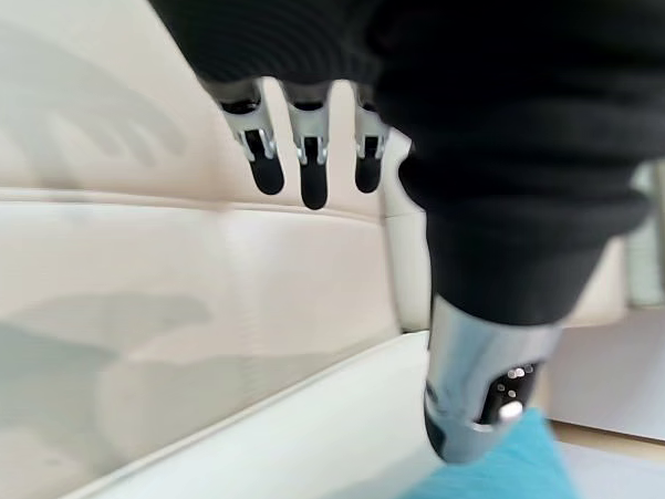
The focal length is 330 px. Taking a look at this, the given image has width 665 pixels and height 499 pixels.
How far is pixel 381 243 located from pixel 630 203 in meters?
0.468

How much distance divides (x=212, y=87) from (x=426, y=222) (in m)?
0.076

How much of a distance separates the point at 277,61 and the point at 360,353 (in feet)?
1.308

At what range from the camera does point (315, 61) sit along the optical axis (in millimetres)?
68

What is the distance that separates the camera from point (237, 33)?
2.64 inches

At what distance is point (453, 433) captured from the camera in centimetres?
7.2

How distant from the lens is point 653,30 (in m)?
0.037

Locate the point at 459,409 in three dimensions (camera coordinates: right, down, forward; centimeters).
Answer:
(2.7, 3.3, 6.8)

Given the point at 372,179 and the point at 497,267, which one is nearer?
the point at 497,267

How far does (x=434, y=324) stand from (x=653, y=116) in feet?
0.152

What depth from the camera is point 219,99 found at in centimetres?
12.3

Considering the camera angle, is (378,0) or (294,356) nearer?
(378,0)

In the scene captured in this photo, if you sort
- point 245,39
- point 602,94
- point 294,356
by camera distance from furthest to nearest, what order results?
point 294,356
point 245,39
point 602,94

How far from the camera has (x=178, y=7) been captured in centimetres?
6.3

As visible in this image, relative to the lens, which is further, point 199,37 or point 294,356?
point 294,356

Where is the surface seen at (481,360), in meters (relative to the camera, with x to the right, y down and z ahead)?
(0.027, 0.020, 0.059)

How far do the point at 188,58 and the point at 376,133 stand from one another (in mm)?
87

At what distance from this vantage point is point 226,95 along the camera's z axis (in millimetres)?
119

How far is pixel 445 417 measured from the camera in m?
0.072

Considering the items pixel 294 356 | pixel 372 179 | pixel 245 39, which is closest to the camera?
pixel 245 39

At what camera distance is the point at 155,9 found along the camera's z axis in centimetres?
6.7

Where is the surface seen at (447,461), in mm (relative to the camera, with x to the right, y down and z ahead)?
(29, 53, 81)

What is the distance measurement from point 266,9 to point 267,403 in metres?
0.296
